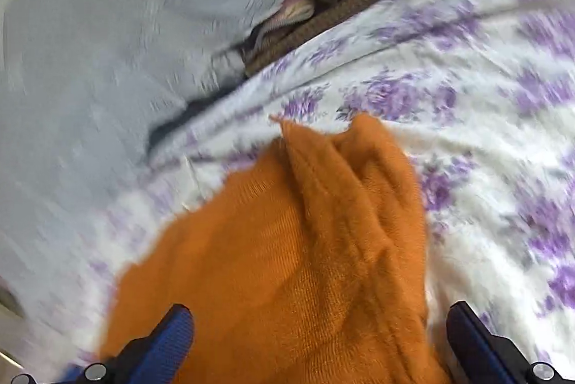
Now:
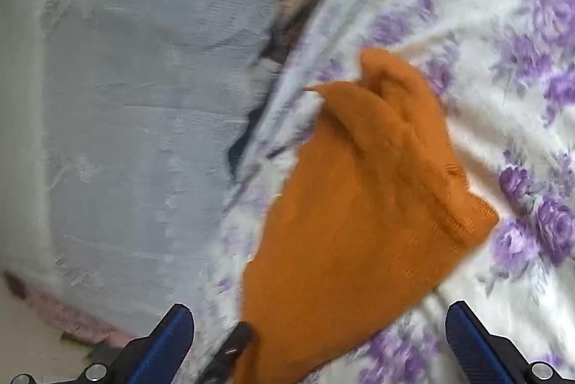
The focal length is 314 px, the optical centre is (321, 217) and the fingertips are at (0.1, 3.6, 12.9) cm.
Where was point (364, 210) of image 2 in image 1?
[297, 304]
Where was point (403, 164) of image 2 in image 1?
[369, 288]
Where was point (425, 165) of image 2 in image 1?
[397, 304]
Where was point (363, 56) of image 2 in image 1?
[355, 119]
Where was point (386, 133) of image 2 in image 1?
[358, 235]
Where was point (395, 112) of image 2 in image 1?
[373, 210]
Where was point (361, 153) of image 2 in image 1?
[311, 234]
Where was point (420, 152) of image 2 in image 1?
[396, 286]
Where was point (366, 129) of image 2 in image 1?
[328, 210]
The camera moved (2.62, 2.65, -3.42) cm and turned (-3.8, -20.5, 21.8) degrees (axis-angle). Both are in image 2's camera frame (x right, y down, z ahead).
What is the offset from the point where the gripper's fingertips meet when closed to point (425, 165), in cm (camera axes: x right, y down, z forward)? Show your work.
In image 1: (397, 304)
Lens distortion: small
Without the rotation = (397, 304) rotated by (3.8, 20.5, -21.8) degrees = (559, 233)
Parallax in x = 559 - 425 = 134 px
Pixels from centre = 559 - 321 = 238 px
Depth = (focal length × move right - pixels from centre × move ahead) / parallax = (314 × 2.62 - 238 × (-3.42)) / 134 = (822.68 - (-813.96)) / 134 = 1636.64 / 134 = 12.2 cm
Right of the camera ≈ 4.2 cm
Down from the camera ≈ -2.1 cm
From the fingertips = (right, down, depth) - fingertips = (4.2, -2.1, 12.2) - (0.1, 3.6, 12.9) = (4.1, -5.7, -0.7) cm
Between the fingers? no
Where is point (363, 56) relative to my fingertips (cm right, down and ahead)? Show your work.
In image 1: (355, 119)
Lens distortion: large, but it mostly cancels out here
Without the rotation = (355, 119) rotated by (3.8, 20.5, -21.8) degrees = (428, 57)
Parallax in x = 428 - 363 = 65 px
Pixels from centre = 428 - 321 = 107 px
Depth = (focal length × move right - pixels from centre × move ahead) / parallax = (314 × 2.62 - 107 × (-3.42)) / 65 = (822.68 - (-365.94)) / 65 = 1188.62 / 65 = 18.3 cm
Right of the camera ≈ 2.7 cm
Down from the camera ≈ -10.4 cm
From the fingertips = (right, down, depth) - fingertips = (2.7, -10.4, 18.3) - (0.1, 3.6, 12.9) = (2.6, -14.0, 5.4) cm
Between the fingers? no
